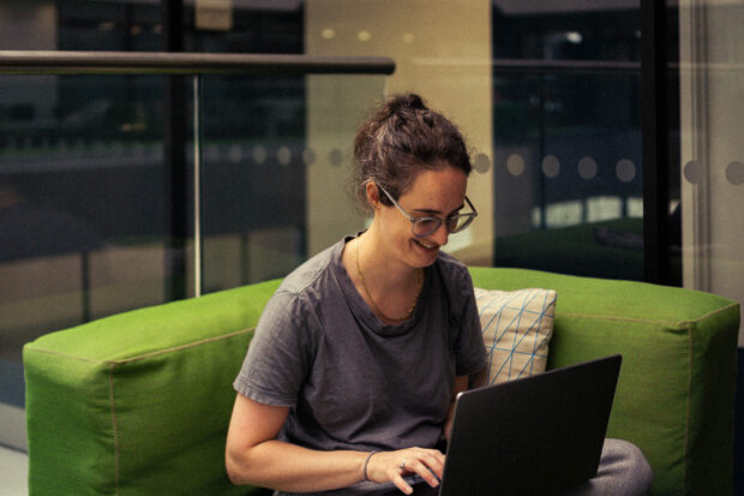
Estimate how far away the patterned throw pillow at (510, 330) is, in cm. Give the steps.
Edges: (516, 289), (515, 379)
True size ≈ 15.9 cm
Size in the image = √((516 − 515)² + (379 − 289)²) = 90 px
Focal length ≈ 1610 px
Depth = focal length × true size ÷ size in the image = 1610 × 15.9 ÷ 90 = 284.4 cm
